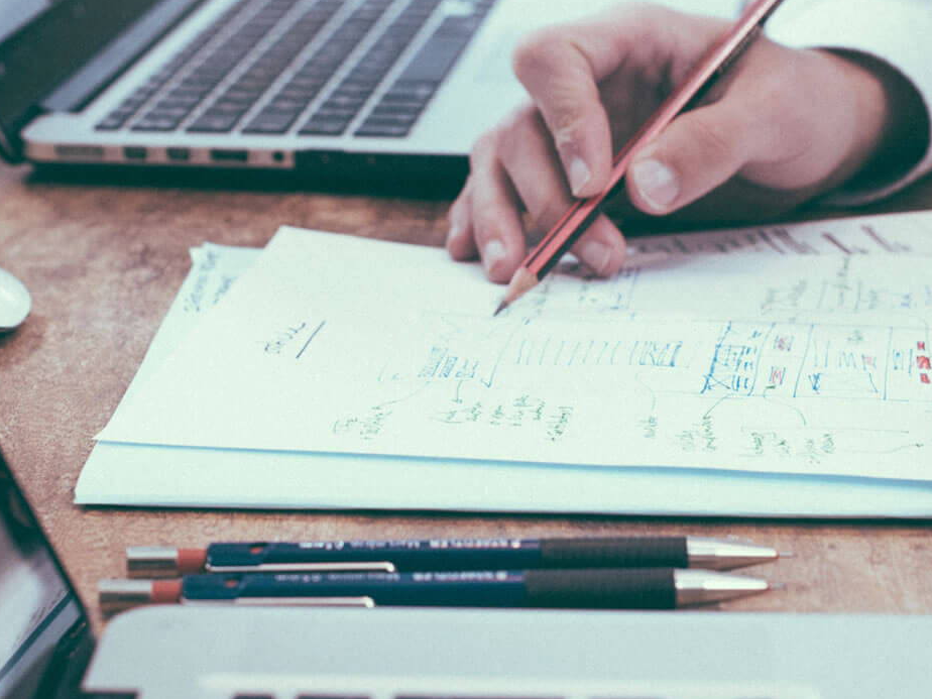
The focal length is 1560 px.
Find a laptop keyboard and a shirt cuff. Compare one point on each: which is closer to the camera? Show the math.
Laptop keyboard: at (306, 64), depth ≈ 54.5 cm
Shirt cuff: at (912, 47), depth ≈ 49.1 cm
Depths: 49.1 < 54.5
Closer: shirt cuff
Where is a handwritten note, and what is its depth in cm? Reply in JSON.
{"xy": [668, 365], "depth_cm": 36.5}
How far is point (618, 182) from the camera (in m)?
0.419
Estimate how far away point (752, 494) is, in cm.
32.3
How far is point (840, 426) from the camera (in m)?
0.341
